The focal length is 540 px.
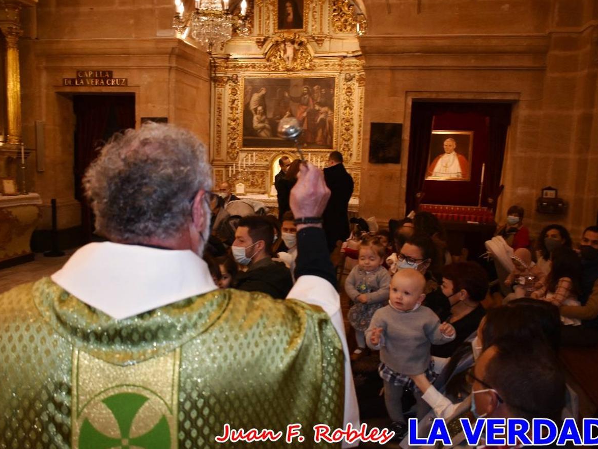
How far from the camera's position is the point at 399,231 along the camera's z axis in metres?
5.22

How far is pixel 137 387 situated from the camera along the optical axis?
4.38 feet

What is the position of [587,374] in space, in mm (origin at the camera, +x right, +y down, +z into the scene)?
(1813, 946, 3438)

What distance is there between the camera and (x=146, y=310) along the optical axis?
1302mm

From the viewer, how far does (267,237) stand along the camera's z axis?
345 centimetres

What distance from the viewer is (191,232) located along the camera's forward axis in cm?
144

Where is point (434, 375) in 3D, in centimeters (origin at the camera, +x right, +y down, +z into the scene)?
(85, 95, 340)

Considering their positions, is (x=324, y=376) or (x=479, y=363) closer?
(x=324, y=376)

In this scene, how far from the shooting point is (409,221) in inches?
233

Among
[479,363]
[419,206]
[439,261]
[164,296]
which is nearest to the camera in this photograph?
[164,296]

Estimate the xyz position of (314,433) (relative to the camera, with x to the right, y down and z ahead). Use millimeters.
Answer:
(44, 584, 1512)

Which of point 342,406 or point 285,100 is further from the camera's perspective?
point 285,100

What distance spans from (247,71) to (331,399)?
444 inches

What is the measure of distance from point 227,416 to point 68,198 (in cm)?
1042

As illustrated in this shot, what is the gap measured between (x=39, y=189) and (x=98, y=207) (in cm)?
993

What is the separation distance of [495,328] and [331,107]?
10.1 metres

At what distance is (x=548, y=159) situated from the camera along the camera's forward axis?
28.5ft

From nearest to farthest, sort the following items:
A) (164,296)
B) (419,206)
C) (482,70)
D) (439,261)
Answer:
1. (164,296)
2. (439,261)
3. (482,70)
4. (419,206)

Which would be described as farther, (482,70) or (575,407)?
(482,70)

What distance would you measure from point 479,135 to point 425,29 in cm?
362

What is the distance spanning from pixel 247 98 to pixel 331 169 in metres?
5.58

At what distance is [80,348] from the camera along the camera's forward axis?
4.37ft

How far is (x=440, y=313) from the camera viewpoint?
3.96 metres
